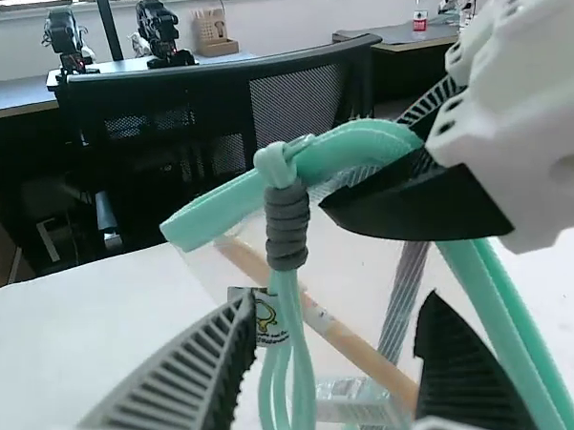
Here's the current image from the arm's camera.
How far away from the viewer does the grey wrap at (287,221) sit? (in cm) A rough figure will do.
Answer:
approximately 14 cm
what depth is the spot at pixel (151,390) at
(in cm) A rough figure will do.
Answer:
approximately 9 cm
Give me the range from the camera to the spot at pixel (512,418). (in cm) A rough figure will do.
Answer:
approximately 8 cm
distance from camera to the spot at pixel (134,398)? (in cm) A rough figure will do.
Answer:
approximately 9 cm
